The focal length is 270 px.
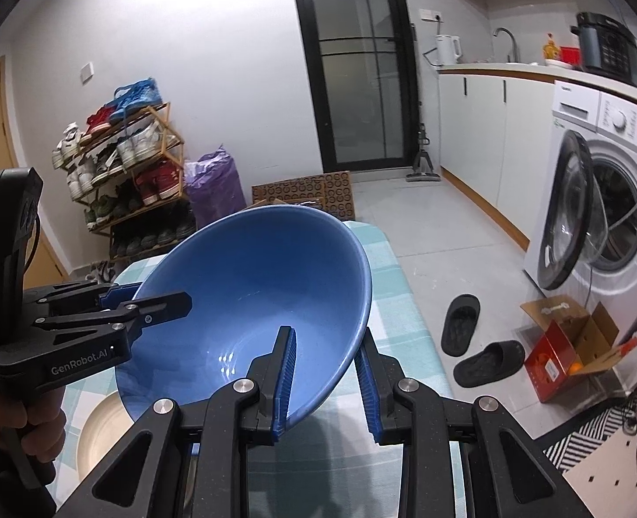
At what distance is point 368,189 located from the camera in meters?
1.87

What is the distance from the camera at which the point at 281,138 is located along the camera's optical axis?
3.887ft

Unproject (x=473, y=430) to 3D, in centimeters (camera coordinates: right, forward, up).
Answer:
(4.7, 5.9, -5.1)

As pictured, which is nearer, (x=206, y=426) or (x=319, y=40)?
(x=206, y=426)

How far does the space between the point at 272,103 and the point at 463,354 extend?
1275mm

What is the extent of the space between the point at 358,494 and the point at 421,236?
1282 mm

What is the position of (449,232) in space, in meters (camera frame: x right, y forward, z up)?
(0.693, 1.309, 0.147)

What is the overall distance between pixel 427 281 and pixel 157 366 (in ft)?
3.47

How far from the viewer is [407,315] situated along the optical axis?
0.36m

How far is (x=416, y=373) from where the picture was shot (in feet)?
0.94

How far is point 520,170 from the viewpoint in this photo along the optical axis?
3.166 ft

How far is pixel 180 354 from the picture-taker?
0.17m

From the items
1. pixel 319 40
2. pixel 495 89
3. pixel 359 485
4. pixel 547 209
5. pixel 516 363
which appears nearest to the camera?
pixel 359 485

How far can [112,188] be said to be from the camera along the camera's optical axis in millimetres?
1125

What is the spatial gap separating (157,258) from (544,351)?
111.0 cm

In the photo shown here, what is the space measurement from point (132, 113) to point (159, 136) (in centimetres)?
17.8

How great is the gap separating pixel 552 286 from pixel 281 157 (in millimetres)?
1222

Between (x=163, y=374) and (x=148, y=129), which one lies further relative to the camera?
(x=148, y=129)

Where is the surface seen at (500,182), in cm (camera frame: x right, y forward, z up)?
(97.3, 116.0, 42.2)

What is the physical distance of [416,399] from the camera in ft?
0.23

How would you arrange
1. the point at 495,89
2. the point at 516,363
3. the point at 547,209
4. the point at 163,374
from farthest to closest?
the point at 495,89, the point at 547,209, the point at 516,363, the point at 163,374

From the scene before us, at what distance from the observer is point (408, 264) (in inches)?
45.43

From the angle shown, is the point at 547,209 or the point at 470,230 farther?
the point at 470,230
